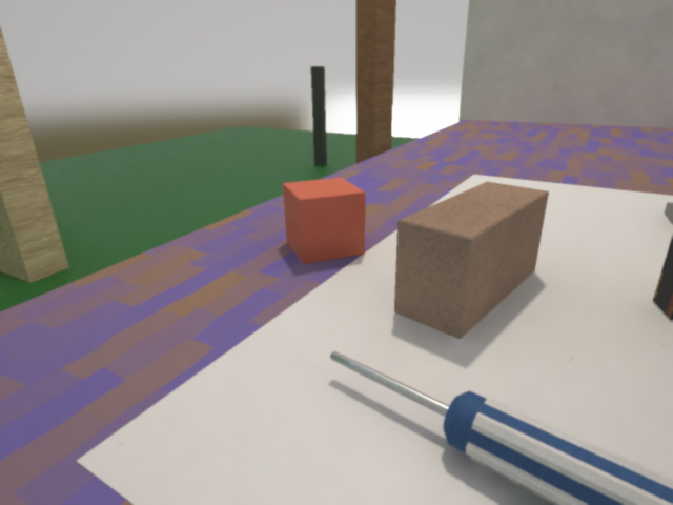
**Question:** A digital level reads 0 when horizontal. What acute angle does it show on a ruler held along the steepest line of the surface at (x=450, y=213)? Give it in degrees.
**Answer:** 0

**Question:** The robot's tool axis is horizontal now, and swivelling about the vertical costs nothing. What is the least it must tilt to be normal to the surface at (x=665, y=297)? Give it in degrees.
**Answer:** 0

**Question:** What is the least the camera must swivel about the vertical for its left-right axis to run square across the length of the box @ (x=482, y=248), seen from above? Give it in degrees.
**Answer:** 42

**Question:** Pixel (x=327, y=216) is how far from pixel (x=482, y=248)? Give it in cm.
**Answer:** 11.4

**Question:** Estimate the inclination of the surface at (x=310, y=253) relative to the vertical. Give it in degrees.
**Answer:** 0

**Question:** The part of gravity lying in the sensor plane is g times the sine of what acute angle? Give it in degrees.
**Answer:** 67

